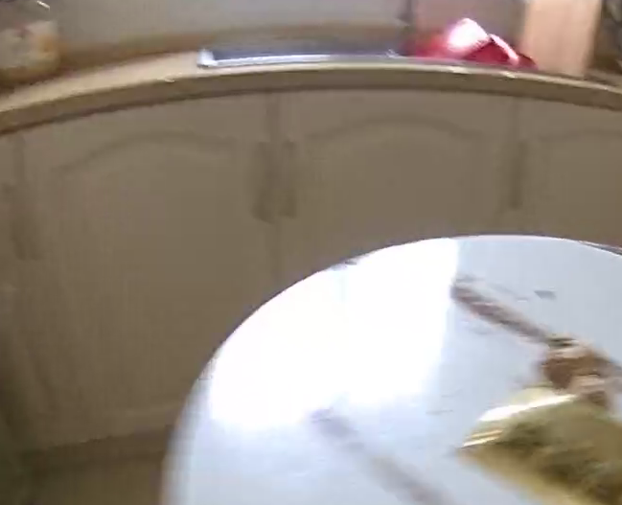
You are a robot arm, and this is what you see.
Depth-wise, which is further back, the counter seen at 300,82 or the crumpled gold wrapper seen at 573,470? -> I'd go with the counter.
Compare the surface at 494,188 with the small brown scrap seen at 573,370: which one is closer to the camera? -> The small brown scrap seen at 573,370 is nearer the lens.
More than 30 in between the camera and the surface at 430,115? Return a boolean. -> True
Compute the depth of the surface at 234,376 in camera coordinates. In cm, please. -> Roughly 36.5 cm.
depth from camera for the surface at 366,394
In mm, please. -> Depth: 343 mm.
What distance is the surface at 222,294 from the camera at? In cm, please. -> Depth: 108.7 cm.
